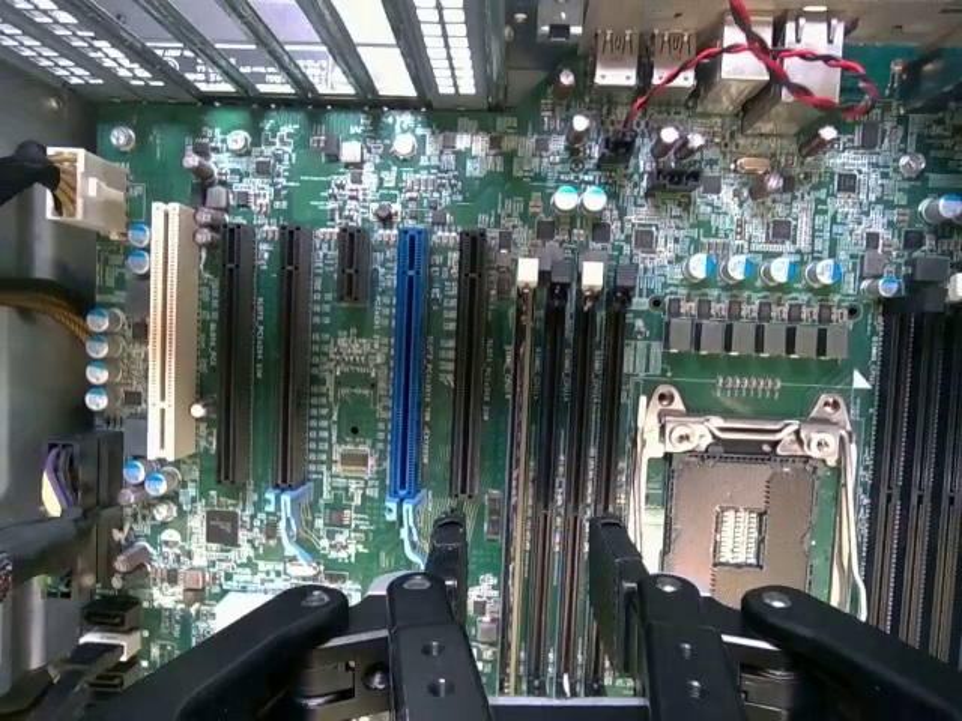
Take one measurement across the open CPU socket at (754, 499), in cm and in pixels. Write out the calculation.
Real size ≈ 7.4 cm
Edge pixels: (631, 492), (854, 505)
Size in the image = √((854 − 631)² + (505 − 492)²) = 223 px
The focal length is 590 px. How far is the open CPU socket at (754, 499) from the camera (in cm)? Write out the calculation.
Depth = focal length × real size / size in the image = 590 × 7.4 / 223 = 19.6 cm
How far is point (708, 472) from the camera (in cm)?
20.1
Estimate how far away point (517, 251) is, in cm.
20.3
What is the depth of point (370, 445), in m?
0.208
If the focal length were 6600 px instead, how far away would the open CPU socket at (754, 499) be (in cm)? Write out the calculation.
Depth = focal length × real size / size in the image = 6600 × 7.4 / 223 = 219.0 cm
